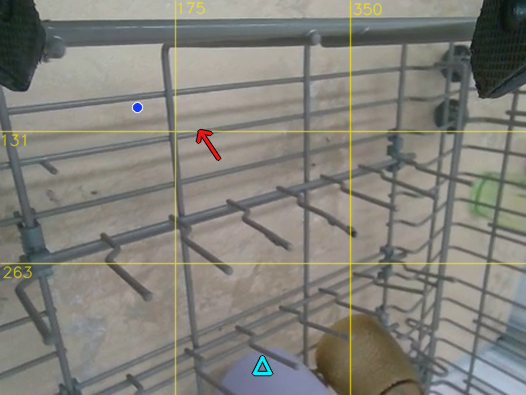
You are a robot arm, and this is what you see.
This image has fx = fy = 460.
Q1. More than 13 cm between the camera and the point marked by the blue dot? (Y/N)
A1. Y

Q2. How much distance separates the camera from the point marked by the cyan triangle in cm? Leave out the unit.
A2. 34.1

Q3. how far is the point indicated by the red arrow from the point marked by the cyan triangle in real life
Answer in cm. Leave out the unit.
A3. 18.1

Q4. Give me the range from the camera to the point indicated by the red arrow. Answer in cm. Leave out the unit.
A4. 30.9

